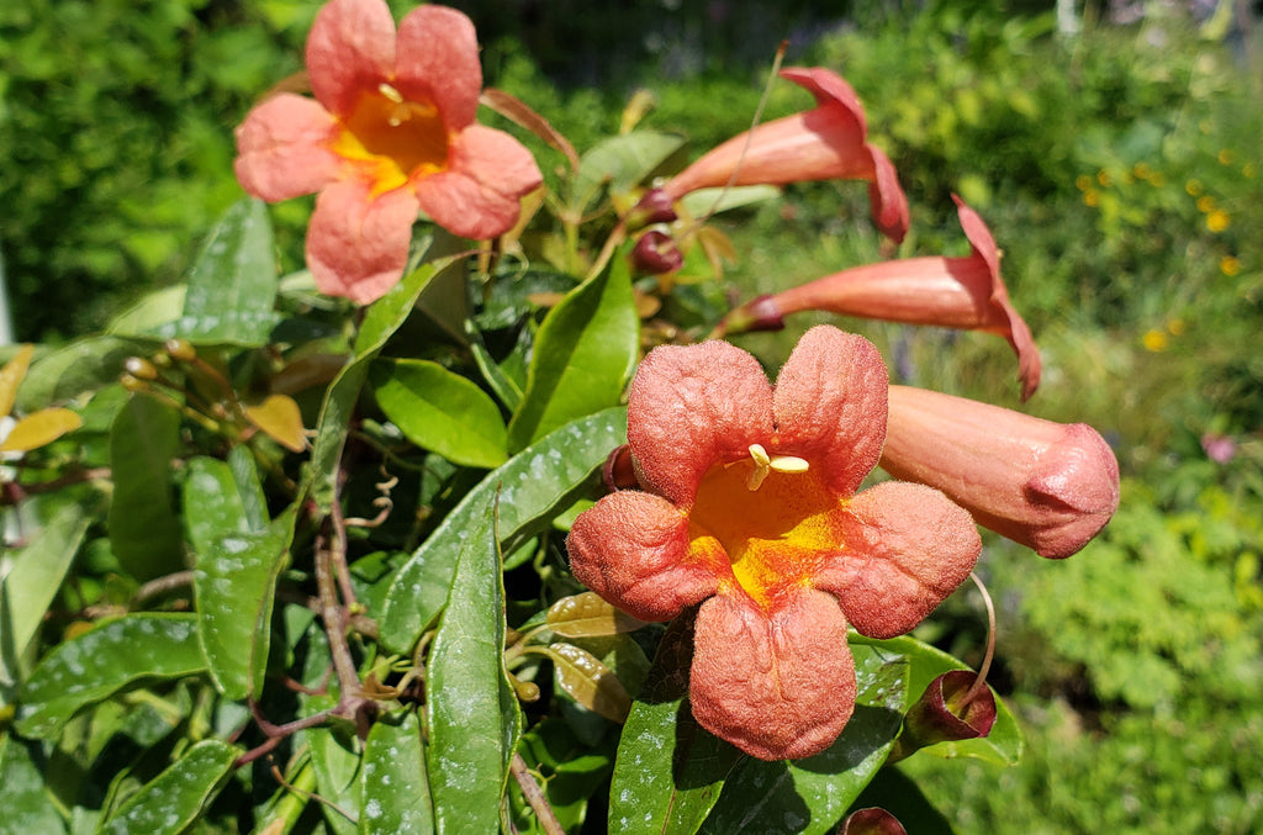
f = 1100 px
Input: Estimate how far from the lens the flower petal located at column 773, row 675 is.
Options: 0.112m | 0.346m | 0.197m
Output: 0.112m
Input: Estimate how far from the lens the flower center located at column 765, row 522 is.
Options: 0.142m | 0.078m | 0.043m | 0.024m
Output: 0.142m
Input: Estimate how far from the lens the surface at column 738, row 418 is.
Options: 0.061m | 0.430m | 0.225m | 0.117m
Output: 0.117m
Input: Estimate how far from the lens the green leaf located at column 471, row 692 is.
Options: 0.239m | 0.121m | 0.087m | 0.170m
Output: 0.121m
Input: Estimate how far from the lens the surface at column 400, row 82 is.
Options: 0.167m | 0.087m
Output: 0.167m
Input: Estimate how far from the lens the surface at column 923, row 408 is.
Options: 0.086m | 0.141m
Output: 0.141m
